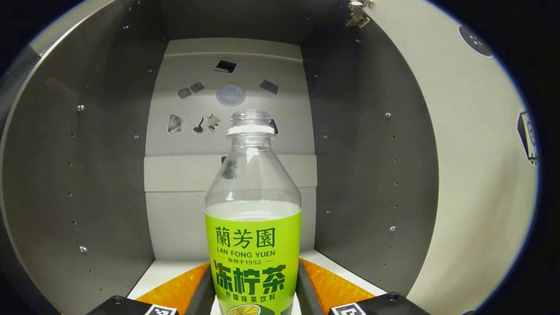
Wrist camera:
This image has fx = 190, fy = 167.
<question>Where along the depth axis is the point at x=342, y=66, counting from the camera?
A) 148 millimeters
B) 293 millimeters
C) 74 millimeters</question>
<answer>B) 293 millimeters</answer>
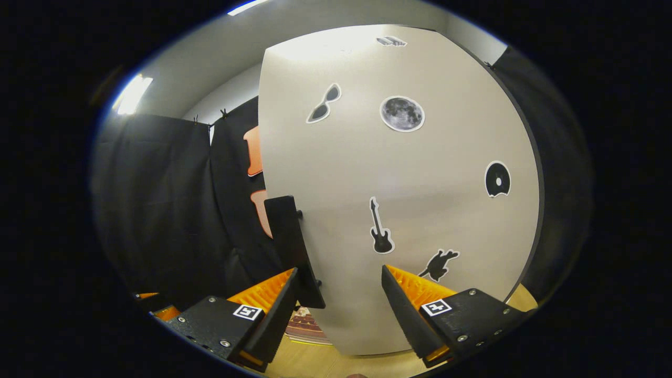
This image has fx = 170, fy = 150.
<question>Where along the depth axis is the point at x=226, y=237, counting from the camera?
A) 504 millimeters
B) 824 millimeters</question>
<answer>A) 504 millimeters</answer>
